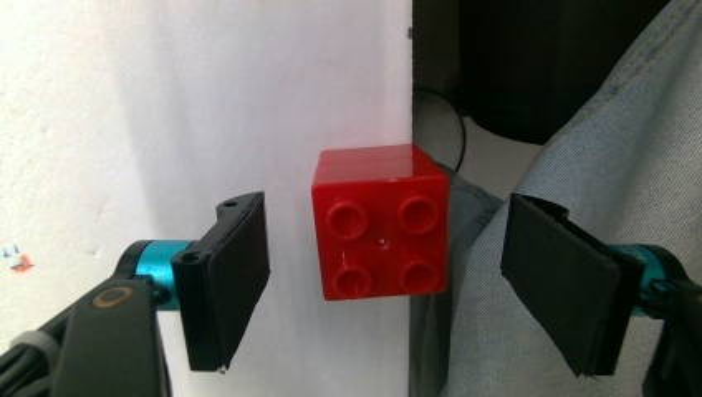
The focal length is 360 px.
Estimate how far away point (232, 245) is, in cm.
7.7
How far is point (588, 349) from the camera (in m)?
0.069
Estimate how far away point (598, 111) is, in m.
0.150
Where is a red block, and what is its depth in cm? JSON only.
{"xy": [381, 222], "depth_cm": 8.5}
